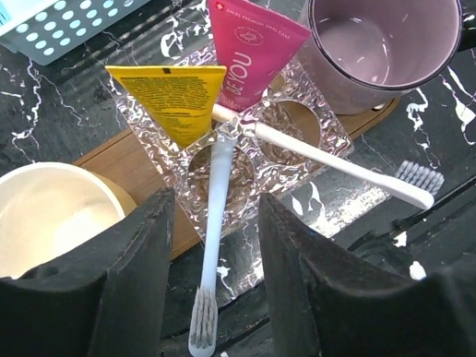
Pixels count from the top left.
Would the brown tray seen at (117, 159) remain out ahead of the end effector after it moves 20 centimetres forward?
A. Yes
B. No
B
left or right of the jaws: the brown tray seen at (117, 159)
A. left
B. right
A
Is the white toothbrush seen at (416, 176) still farther away than 5.6 centimetres along the line the tool tip is pointing?
A. Yes
B. No
B
The pink toothpaste seen at (258, 38), relative to the gripper: left side or right side?
A. left
B. right
B
Is the yellow toothpaste seen at (174, 89) on the gripper's line, within 1 centimetre?
A. Yes
B. No
B
So is the purple cup seen at (389, 34) left of the fingers, or right of them?
A. right
B. left
A
The white toothbrush seen at (416, 176) is on the left or the right of the end effector?
A. right
B. left
A
